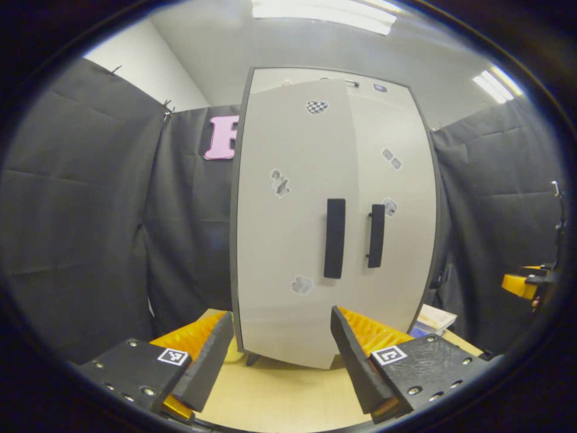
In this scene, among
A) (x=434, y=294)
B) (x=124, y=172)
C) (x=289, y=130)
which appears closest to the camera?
(x=289, y=130)

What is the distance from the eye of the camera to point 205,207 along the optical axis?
1.004 m

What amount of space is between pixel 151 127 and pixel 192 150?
0.404m

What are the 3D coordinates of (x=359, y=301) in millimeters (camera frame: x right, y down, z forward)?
(170, 229, 394)

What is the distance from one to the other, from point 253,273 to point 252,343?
25.8 cm

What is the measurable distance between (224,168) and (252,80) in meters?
0.661

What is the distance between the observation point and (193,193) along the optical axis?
99.8cm

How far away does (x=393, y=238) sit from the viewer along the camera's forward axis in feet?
1.316

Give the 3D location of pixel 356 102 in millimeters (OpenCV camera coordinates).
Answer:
(183, -343, 403)

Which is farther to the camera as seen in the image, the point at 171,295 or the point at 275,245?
the point at 171,295

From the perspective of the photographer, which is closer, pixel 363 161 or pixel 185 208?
pixel 363 161

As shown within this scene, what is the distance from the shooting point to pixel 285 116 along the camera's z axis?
1.284ft

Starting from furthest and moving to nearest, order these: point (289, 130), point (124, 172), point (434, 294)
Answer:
point (434, 294)
point (124, 172)
point (289, 130)

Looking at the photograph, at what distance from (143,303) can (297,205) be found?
1086 millimetres

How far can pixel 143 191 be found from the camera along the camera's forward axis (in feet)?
2.978

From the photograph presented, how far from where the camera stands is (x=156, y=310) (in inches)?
34.20

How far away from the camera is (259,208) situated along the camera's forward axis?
40.3 cm

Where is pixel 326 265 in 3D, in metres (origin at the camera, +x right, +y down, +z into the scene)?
(0.072, 0.105, 0.349)

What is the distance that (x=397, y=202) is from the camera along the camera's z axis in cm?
40.2

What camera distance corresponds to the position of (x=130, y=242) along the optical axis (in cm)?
77.3

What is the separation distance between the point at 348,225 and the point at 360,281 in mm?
166

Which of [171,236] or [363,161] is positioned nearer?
[363,161]

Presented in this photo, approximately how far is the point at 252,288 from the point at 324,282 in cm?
16.8
